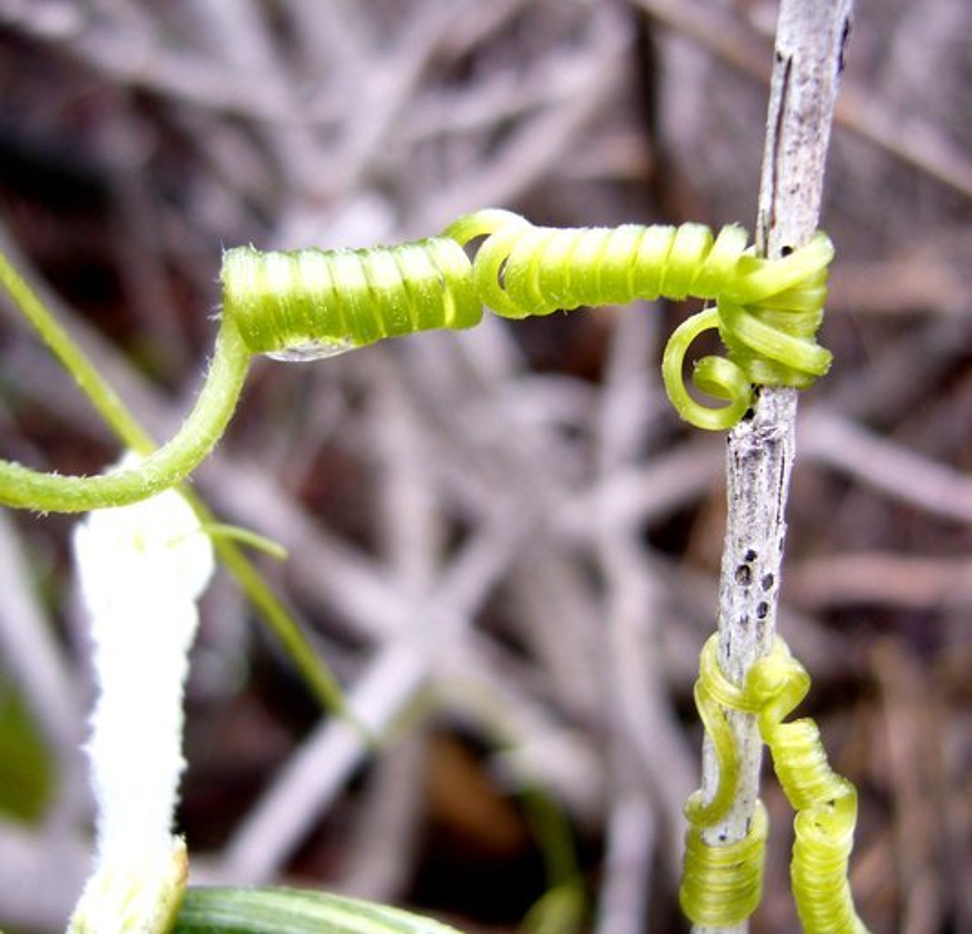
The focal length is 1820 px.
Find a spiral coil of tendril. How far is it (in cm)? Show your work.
Location: (546, 287)
Endpoints: (223, 281), (819, 309)
Size in pixels = √((819 − 223)² + (309 − 281)²) = 597 px
Actual size ≈ 2.2 cm
Depth = focal length × actual size ÷ size in pixels = 1820 × 2.2 ÷ 597 = 6.7 cm
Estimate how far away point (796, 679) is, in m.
0.072
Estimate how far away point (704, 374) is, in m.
0.068
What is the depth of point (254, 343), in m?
0.068
